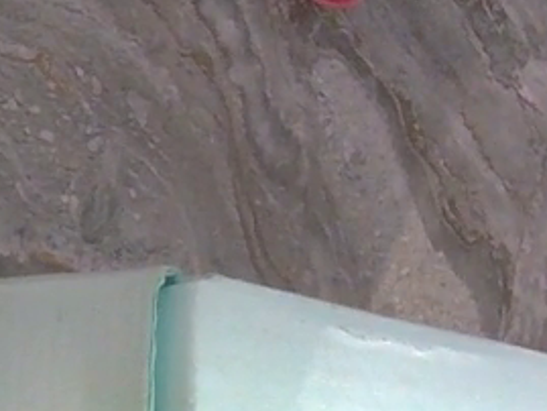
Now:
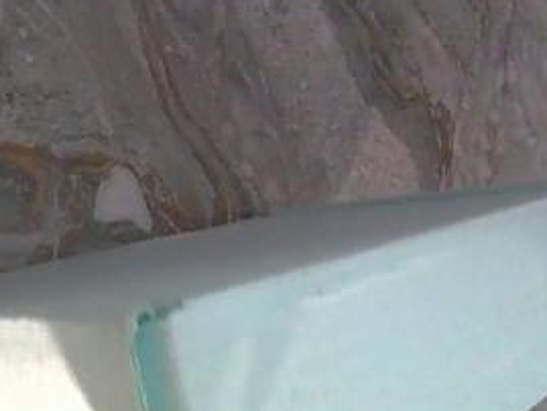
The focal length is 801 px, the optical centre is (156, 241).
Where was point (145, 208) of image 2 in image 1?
hidden
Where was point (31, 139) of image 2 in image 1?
hidden
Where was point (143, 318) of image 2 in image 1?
moved
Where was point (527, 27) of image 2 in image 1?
out of view
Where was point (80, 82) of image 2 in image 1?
[179, 237]
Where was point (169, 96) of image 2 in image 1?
[257, 248]
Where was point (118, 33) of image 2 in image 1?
[215, 190]
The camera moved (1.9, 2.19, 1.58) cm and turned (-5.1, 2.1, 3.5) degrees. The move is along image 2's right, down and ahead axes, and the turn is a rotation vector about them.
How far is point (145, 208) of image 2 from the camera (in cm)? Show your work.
Match in image 1: hidden, so can't triangulate
Depth by eye ≈ 23.8 cm
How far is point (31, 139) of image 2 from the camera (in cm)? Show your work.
Match in image 1: hidden, so can't triangulate
Depth by eye ≈ 21.2 cm
